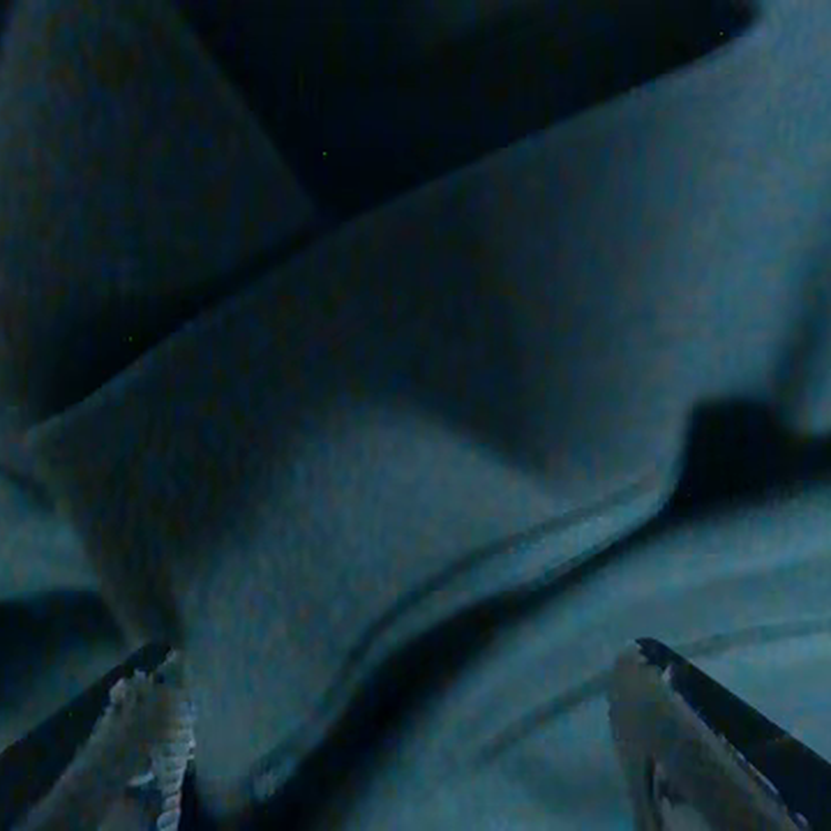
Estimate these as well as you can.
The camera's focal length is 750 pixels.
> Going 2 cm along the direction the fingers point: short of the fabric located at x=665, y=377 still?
yep
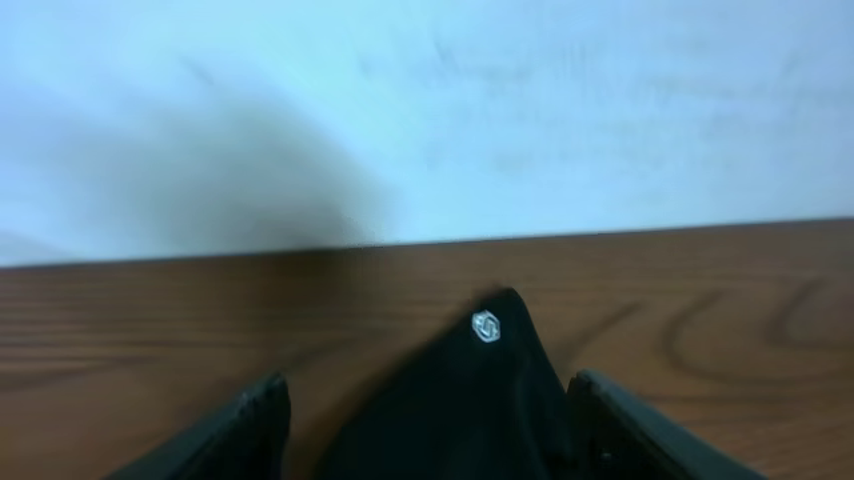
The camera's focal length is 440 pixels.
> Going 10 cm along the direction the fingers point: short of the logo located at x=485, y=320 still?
yep
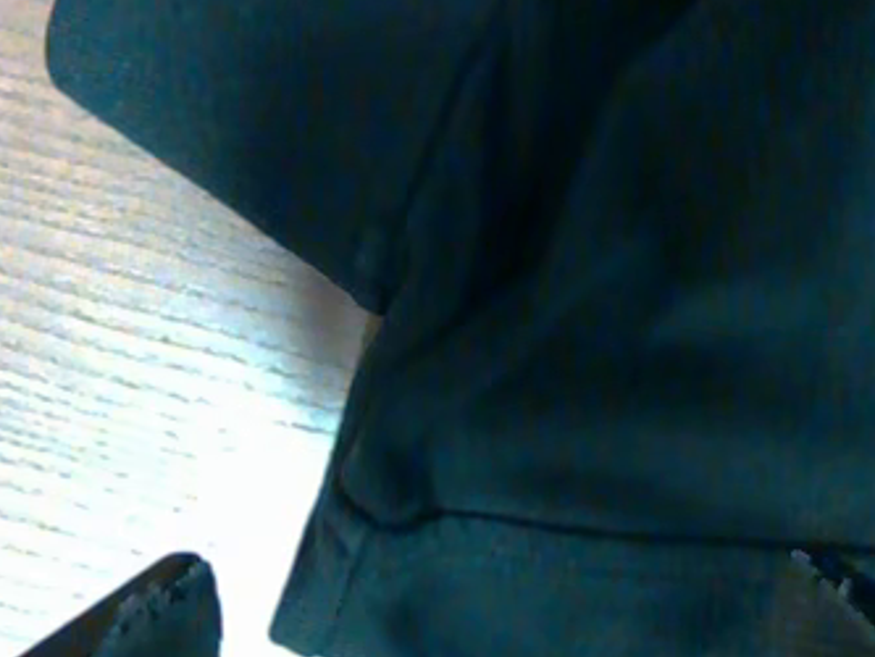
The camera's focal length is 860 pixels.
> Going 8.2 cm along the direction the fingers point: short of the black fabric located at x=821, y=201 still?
nope
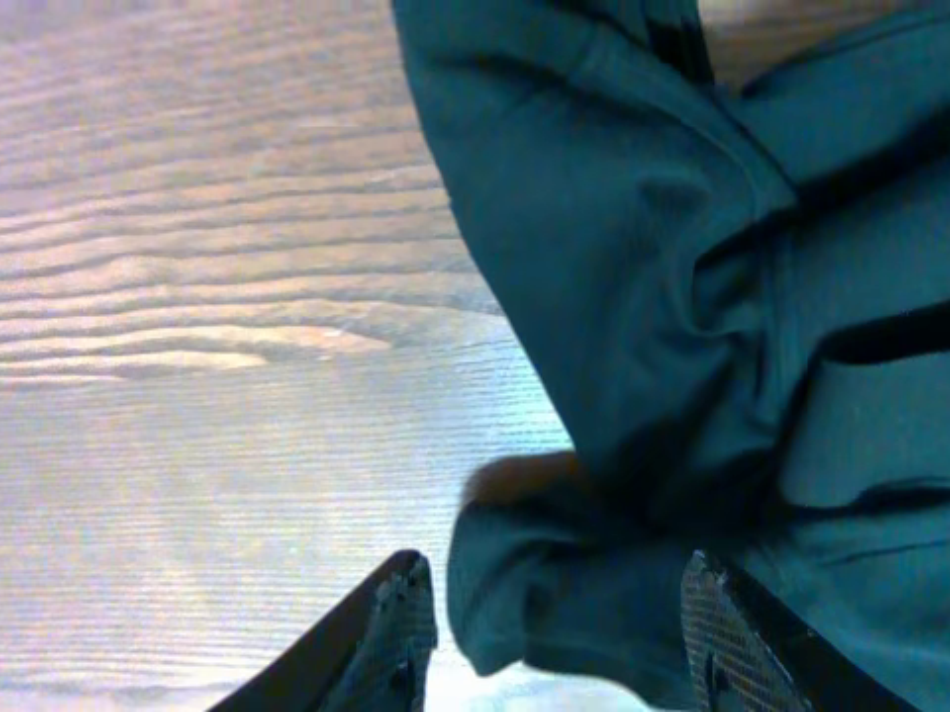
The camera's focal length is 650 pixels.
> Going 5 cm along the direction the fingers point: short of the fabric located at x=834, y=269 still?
yep
